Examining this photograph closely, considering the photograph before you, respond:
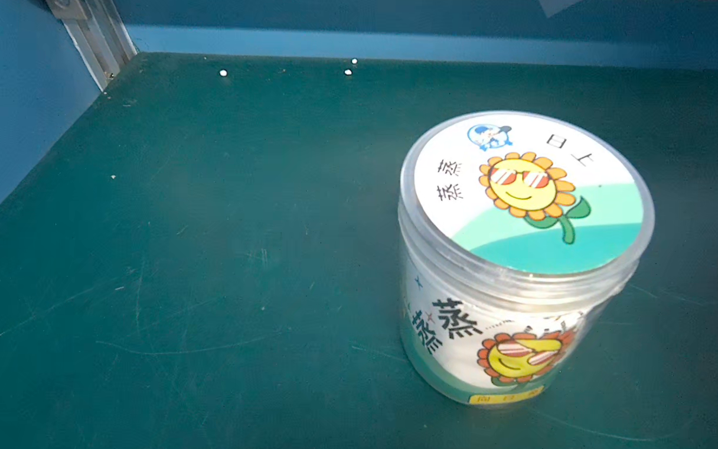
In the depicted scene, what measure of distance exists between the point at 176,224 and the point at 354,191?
0.105 meters

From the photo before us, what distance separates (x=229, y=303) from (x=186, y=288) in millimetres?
26

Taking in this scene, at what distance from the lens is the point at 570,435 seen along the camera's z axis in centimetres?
14.7

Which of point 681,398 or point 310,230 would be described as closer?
point 681,398

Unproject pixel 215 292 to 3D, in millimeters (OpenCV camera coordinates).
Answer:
(-72, 34, 212)

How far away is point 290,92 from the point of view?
0.337 m

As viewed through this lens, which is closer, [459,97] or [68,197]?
[68,197]

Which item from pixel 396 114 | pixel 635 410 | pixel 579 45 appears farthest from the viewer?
pixel 579 45

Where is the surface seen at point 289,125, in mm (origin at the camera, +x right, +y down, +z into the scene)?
(-49, -66, 308)

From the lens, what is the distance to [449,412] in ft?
0.520

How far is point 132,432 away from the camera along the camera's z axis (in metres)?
0.168

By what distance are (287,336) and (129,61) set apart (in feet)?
1.113

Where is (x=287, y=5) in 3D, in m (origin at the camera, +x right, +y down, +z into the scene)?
(-0.058, -0.173, 0.369)

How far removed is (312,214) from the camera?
244 mm

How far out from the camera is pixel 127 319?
20.5cm

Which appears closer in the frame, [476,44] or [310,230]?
[310,230]

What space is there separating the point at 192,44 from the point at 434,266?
371 millimetres

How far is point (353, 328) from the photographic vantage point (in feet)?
0.623

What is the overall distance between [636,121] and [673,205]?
0.289 feet

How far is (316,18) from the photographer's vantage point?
1.220ft

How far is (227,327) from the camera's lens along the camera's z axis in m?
0.197

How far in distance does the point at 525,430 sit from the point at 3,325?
248 millimetres

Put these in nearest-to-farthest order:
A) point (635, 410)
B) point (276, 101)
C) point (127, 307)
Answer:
1. point (635, 410)
2. point (127, 307)
3. point (276, 101)
